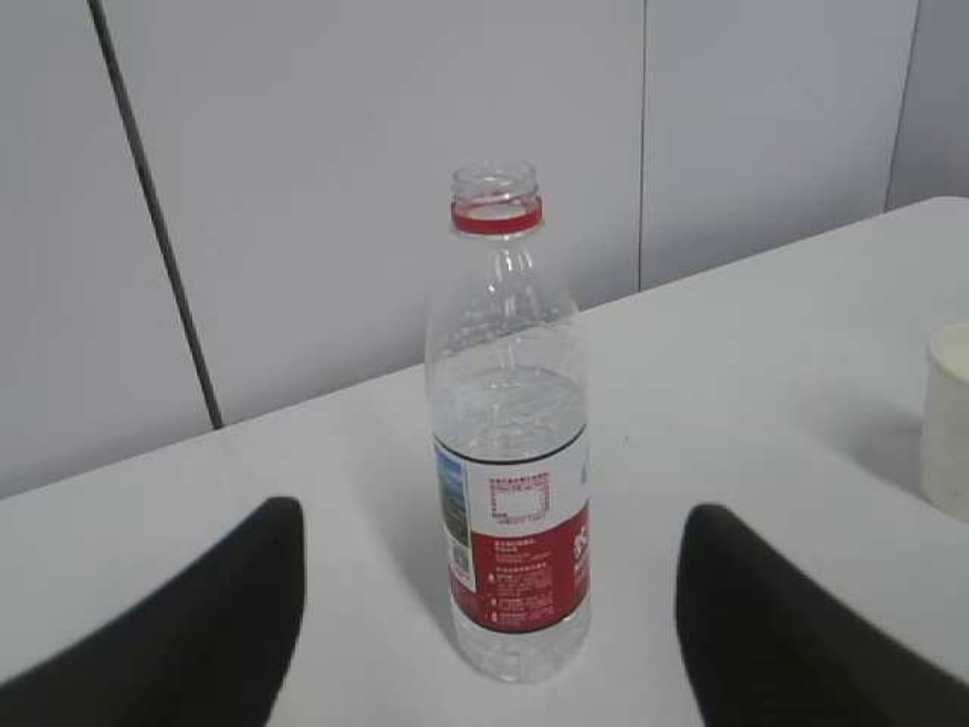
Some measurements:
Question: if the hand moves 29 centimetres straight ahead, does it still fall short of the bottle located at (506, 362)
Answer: No.

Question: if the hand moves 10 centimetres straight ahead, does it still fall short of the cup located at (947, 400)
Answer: Yes.

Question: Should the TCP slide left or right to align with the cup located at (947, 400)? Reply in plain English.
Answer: For alignment with the cup located at (947, 400), the direction of travel is right.

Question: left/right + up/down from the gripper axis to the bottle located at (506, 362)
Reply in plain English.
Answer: Aligning the claw with the bottle located at (506, 362) in the gripper frame takes 0.4 centimetres to the right and 2.5 centimetres down.

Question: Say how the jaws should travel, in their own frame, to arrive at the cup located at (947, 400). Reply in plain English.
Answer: In the gripper's own frame, the offset from the fingertips to the cup located at (947, 400) is 22.0 centimetres to the right, 8.6 centimetres down and 22.9 centimetres forward.

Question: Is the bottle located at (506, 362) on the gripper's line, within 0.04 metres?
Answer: Yes.

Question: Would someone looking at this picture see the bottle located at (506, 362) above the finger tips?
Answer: Yes.

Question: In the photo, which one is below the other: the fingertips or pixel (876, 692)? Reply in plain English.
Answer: Pixel (876, 692) appears below the fingertips in the photo.

